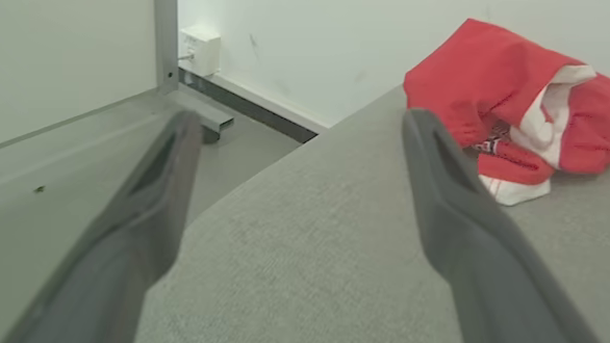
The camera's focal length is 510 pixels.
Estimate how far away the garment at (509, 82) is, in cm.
38.5
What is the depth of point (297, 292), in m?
0.296
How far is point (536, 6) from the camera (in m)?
0.709
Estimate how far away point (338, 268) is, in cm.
30.9
